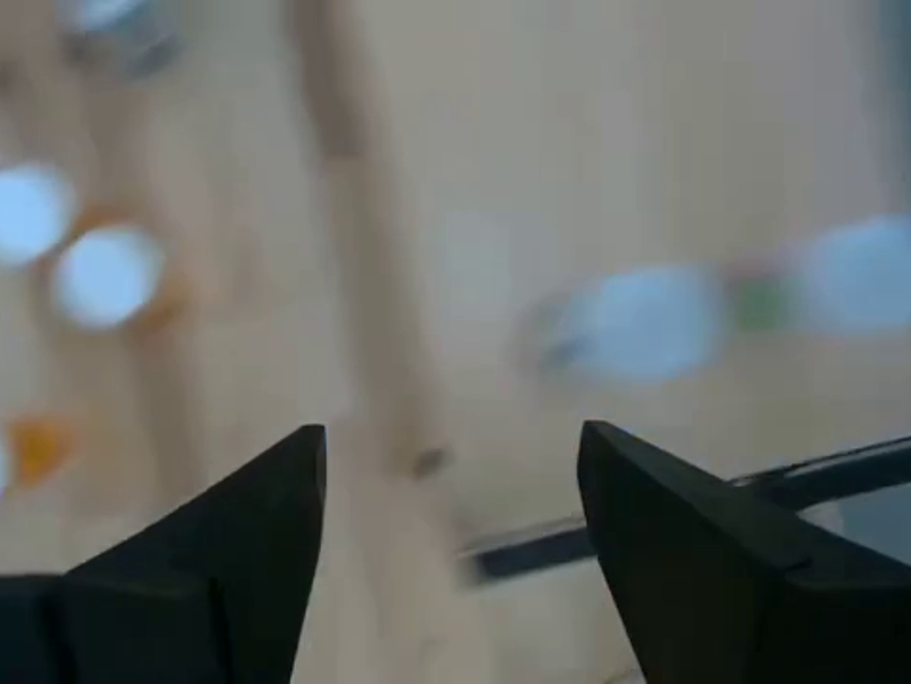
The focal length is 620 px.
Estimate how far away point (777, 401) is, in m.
0.381
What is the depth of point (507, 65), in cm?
37.6
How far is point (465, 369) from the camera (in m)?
0.373
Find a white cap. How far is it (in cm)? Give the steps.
Position in the image: (109, 268)
Endpoints: (75, 244), (140, 308)
Size in the image = √((140 - 75)² + (308 - 244)²) = 91 px
True size ≈ 4.5 cm
Distance = focal length · true size / size in the image = 620 · 4.5 / 91 = 30.7 cm
